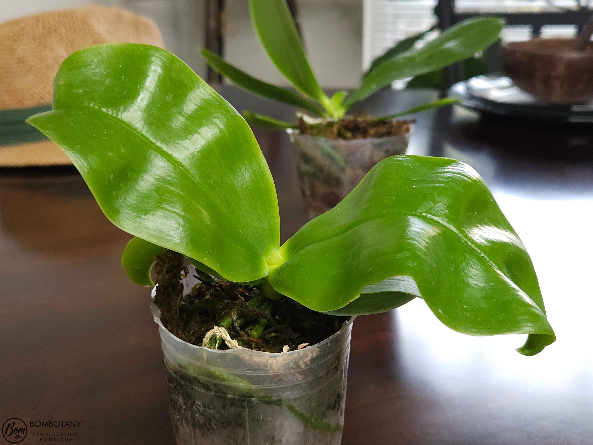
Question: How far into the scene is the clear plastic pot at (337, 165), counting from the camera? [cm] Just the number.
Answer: 65.0

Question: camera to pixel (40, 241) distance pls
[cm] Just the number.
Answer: 66.3

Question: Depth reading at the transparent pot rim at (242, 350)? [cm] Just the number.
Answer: 32.4

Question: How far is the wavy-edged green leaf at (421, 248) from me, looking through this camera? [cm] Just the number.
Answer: 29.8

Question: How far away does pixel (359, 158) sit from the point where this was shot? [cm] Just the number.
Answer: 64.5

